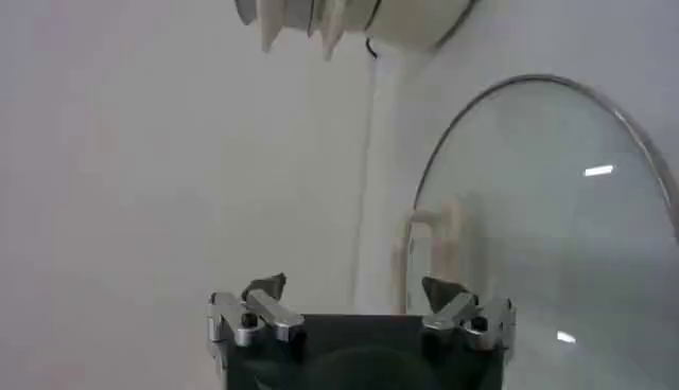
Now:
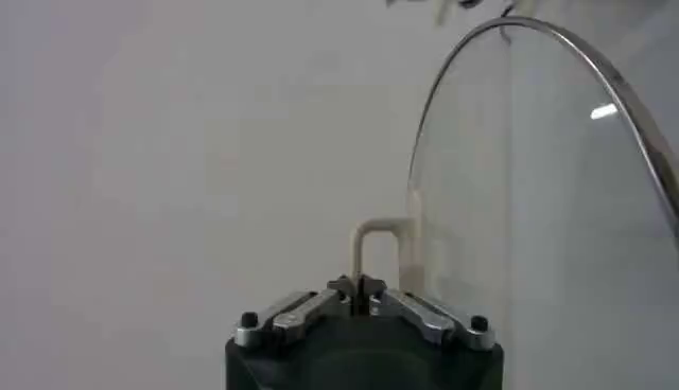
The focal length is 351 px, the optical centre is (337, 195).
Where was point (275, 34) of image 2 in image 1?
[162, 13]
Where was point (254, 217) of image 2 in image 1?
[128, 182]
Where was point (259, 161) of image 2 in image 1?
[137, 131]
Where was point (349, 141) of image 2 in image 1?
[225, 122]
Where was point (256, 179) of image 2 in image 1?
[133, 147]
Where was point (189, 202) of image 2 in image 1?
[61, 163]
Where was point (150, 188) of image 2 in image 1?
[16, 144]
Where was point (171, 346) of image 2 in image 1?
[31, 298]
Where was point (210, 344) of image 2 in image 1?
[75, 297]
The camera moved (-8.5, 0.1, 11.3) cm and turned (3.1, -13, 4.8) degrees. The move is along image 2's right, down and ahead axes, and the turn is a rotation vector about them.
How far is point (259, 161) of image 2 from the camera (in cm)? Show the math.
Match in image 1: (137, 131)
Lens distortion: small
With the camera's turn undone = (137, 131) rotated by (-3.1, 13, -4.8) degrees = (229, 168)
Parallax in x = 229 - 259 = -30 px
Pixels from centre = 229 - 337 = -108 px
Depth = (focal length * move right - pixels from centre * move ahead) / parallax = (351 * (-8.5) - (-108) * 11.3) / (-30) = (-2983.5 - (-1220.4)) / (-30) = -1763.1 / (-30) = 58.8 cm
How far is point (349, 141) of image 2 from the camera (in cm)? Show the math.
Match in image 1: (225, 122)
Lens distortion: small
With the camera's turn undone = (225, 122) rotated by (-3.1, 13, -4.8) degrees = (304, 150)
Parallax in x = 304 - 349 = -45 px
Pixels from centre = 304 - 337 = -33 px
Depth = (focal length * move right - pixels from centre * move ahead) / parallax = (351 * (-8.5) - (-33) * 11.3) / (-45) = (-2983.5 - (-372.9)) / (-45) = -2610.6 / (-45) = 58.0 cm
